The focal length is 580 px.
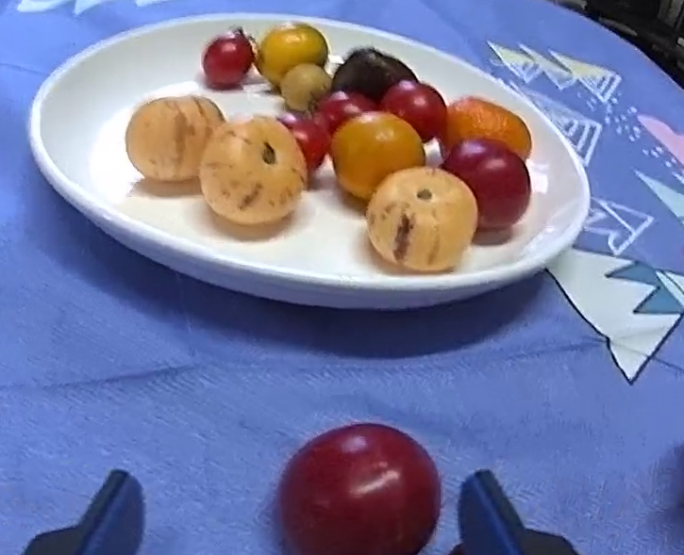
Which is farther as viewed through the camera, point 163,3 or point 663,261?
point 163,3

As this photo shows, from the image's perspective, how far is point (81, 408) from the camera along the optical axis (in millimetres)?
154

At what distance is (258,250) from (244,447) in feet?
0.263

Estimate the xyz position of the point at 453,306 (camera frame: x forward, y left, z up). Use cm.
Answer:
(21.8, -4.2, -1.1)

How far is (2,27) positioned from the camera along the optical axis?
354 millimetres

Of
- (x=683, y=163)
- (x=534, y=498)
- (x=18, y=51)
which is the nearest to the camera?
(x=534, y=498)

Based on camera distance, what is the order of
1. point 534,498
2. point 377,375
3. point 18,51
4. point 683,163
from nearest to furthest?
point 534,498 < point 377,375 < point 18,51 < point 683,163

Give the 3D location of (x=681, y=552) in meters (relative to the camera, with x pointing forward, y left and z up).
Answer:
(0.154, -0.117, -0.089)

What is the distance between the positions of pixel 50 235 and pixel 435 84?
0.239 meters

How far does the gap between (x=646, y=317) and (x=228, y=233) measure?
0.612ft

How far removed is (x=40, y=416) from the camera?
14.9 cm

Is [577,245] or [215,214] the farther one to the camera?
[577,245]

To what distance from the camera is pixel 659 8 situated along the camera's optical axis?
130.4 centimetres

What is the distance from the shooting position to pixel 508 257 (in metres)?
0.225

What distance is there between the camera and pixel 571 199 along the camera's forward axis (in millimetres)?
242

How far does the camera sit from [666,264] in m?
0.277

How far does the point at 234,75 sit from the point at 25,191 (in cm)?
13.6

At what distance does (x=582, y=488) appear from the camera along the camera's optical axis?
16.7cm

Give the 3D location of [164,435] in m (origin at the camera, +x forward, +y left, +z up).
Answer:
(0.154, 0.050, -0.045)

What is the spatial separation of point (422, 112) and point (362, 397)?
5.30 inches

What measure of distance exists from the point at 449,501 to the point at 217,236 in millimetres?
126

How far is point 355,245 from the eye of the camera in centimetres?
22.5
